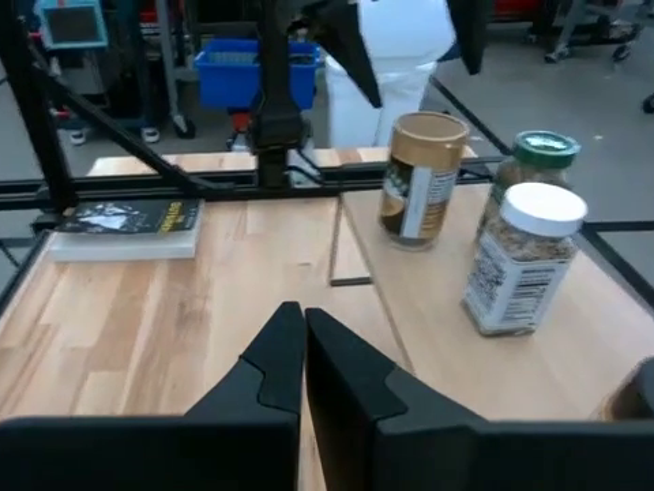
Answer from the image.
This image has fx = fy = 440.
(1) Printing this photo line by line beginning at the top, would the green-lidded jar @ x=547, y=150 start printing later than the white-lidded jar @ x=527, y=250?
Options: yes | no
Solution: no
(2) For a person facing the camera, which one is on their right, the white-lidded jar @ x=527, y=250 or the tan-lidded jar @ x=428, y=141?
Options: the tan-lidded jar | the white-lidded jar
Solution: the tan-lidded jar
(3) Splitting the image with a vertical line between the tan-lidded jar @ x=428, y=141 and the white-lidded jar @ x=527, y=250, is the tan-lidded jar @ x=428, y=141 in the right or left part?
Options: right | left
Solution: left
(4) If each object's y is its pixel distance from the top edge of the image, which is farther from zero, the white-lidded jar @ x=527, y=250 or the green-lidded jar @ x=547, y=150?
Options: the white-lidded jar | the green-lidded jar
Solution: the white-lidded jar
